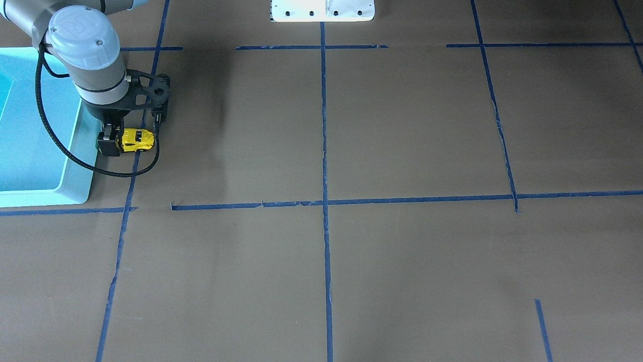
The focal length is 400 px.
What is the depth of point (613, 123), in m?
0.94
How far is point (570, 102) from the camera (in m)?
0.96
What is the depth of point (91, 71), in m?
0.56
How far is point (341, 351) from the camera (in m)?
0.72
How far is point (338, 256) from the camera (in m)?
0.79
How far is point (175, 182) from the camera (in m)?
0.84
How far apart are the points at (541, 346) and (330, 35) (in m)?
0.81
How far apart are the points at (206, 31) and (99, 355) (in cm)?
72.3
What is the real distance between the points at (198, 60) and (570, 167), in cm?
88.8
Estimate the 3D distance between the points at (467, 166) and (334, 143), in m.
0.30
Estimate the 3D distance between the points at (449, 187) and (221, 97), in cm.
54.7
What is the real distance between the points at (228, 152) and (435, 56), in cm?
54.3
